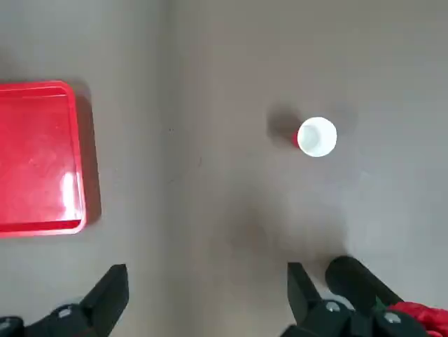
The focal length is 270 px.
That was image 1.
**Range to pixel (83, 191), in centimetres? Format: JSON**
{"estimate_cm": 58.7}

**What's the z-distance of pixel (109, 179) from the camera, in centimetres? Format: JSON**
{"estimate_cm": 61.3}

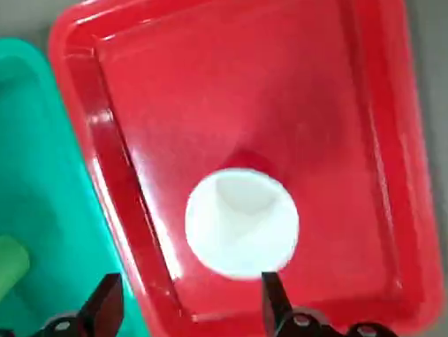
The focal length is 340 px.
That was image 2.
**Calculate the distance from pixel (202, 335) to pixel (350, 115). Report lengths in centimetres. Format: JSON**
{"estimate_cm": 25.0}

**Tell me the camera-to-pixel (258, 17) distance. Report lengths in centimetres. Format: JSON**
{"estimate_cm": 27.5}

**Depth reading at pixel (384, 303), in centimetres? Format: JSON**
{"estimate_cm": 31.7}

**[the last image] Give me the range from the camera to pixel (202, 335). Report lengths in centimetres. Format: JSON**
{"estimate_cm": 34.1}

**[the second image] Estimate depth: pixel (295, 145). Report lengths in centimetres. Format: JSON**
{"estimate_cm": 30.1}

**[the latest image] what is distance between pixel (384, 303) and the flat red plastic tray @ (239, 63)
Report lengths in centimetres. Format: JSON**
{"estimate_cm": 25.1}

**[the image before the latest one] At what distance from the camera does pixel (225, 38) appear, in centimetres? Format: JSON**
{"estimate_cm": 57.9}

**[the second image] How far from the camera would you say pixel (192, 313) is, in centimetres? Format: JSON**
{"estimate_cm": 36.2}

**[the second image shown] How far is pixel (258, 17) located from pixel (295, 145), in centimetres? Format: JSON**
{"estimate_cm": 11.0}

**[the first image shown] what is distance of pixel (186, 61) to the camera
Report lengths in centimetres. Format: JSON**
{"estimate_cm": 58.5}

